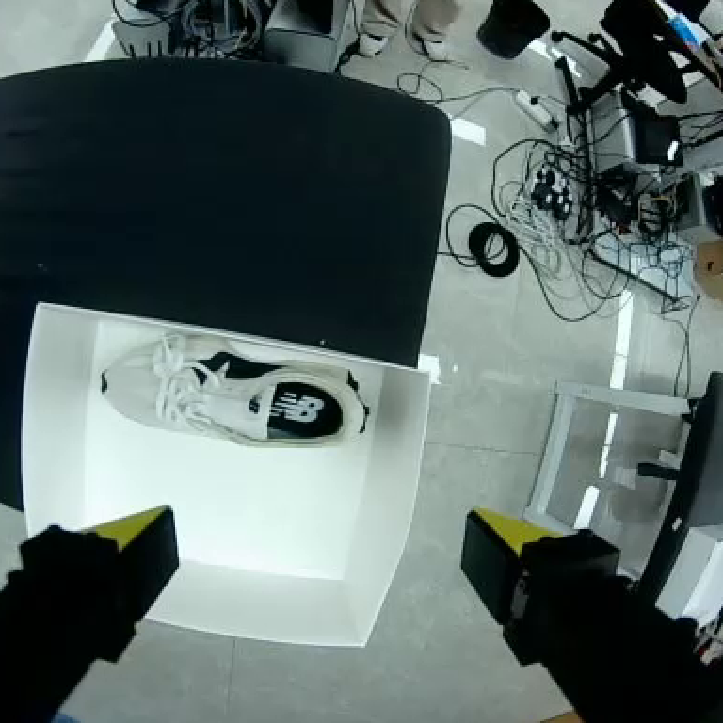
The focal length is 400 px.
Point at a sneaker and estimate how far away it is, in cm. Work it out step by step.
Location: (196, 385)
Endpoints: (226, 439), (242, 356)
Span in pixels = √((242 - 226)² + (439 - 356)²) = 85 px
Actual span ≈ 8.6 cm
Distance = focal length · actual span / span in pixels = 400 · 8.6 / 85 = 40.5 cm
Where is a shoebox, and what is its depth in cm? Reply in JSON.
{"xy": [292, 535], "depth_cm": 48.2}
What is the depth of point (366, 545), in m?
0.437
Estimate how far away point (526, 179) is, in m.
1.248
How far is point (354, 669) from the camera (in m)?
1.350
